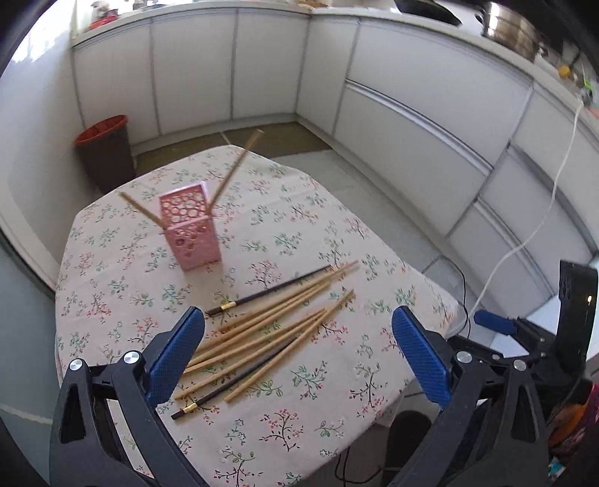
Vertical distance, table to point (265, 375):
0.0 cm
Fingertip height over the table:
17.6 cm
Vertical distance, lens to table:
29.9 cm
